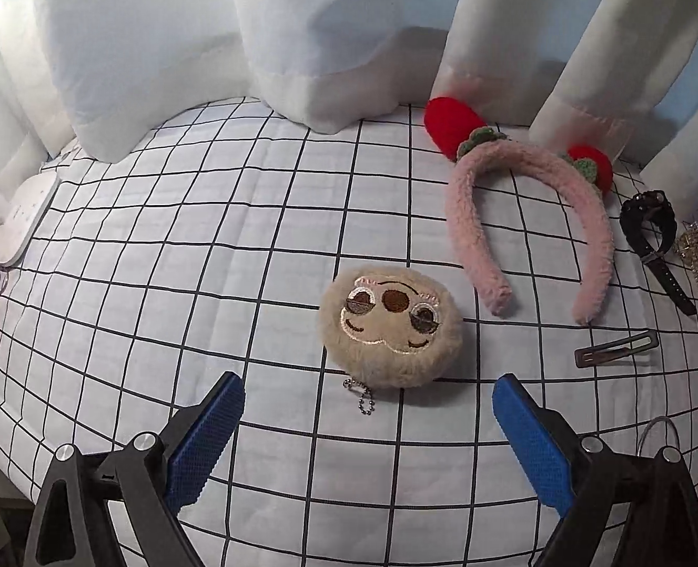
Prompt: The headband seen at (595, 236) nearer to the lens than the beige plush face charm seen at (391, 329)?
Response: No.

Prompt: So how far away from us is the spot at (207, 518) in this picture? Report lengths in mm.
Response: 142 mm.

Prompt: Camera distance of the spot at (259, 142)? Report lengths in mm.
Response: 271 mm.

